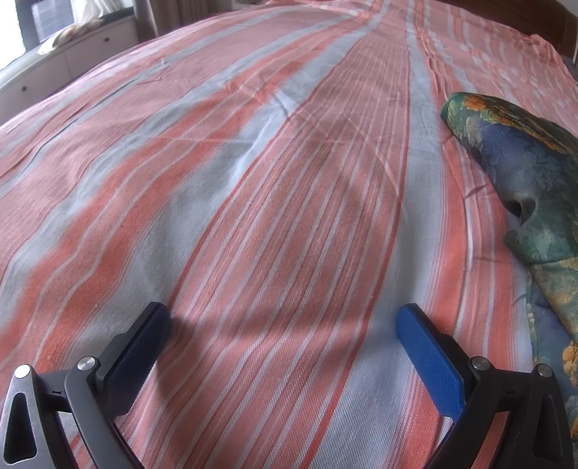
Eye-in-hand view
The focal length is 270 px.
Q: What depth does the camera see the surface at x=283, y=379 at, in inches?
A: About 3.4 in from the camera.
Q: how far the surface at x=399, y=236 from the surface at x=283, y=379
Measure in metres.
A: Estimated: 0.084 m.
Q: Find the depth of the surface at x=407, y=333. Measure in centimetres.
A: It's roughly 9.0 cm from the lens.
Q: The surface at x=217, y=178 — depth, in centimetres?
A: That's 14.0 cm.
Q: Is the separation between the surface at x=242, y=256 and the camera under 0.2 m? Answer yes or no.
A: Yes
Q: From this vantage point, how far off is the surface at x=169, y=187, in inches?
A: Maybe 5.4 in.
